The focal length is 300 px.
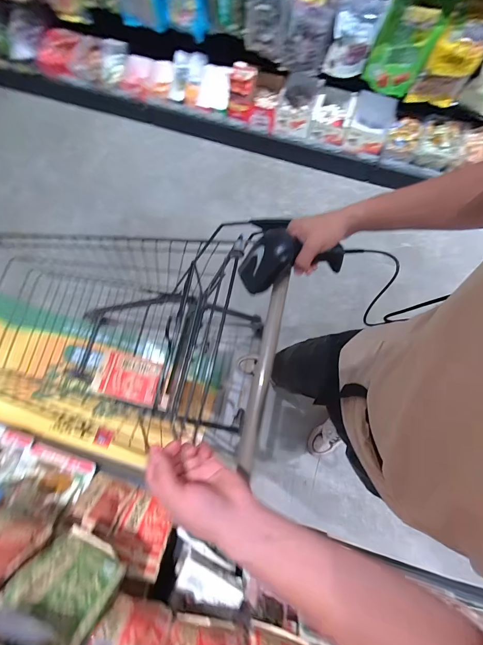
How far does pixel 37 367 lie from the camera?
1.317 metres

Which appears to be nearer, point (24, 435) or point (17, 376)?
point (24, 435)

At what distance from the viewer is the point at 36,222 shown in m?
1.511

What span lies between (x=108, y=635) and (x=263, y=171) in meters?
1.758

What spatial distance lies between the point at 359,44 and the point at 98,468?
1840mm

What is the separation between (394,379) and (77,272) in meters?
0.869

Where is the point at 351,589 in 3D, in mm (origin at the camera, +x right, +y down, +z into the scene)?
(94, 227, 258)

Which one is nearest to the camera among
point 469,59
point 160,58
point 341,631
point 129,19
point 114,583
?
point 341,631

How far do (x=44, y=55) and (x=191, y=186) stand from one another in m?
0.921

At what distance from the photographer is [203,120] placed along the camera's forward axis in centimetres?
148.1

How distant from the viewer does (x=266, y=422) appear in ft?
4.265

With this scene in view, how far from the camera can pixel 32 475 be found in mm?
994

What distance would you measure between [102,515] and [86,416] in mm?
526

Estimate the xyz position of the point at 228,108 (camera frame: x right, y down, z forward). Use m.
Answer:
(-0.063, -1.030, 1.423)

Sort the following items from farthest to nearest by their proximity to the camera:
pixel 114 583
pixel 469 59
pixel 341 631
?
pixel 469 59, pixel 114 583, pixel 341 631

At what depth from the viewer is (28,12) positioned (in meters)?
1.339

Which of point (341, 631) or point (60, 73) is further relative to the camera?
point (60, 73)

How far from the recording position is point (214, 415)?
1.273 metres

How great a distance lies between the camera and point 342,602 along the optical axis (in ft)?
0.828

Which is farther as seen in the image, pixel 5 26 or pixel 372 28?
pixel 5 26

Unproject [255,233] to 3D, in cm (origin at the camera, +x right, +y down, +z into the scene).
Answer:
(2.7, -17.2, 57.5)

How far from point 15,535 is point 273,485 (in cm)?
87.2

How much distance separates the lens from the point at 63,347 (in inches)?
55.38
